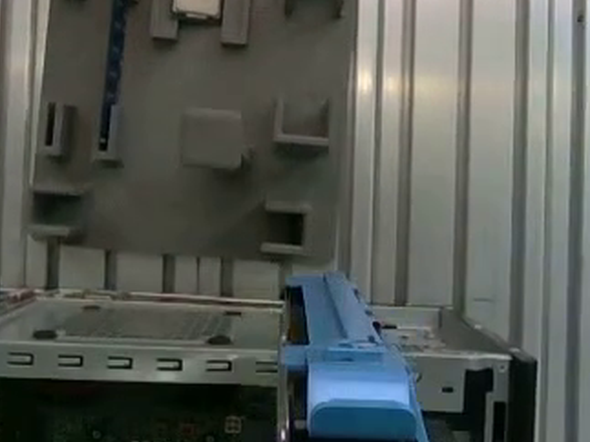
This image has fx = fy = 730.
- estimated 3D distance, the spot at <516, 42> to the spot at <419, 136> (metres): 0.096
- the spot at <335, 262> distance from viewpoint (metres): 0.499
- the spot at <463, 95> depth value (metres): 0.502
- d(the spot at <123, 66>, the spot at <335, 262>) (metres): 0.196
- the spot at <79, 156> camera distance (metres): 0.483
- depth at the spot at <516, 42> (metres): 0.501
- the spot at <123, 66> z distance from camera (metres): 0.486
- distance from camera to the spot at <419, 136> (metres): 0.500
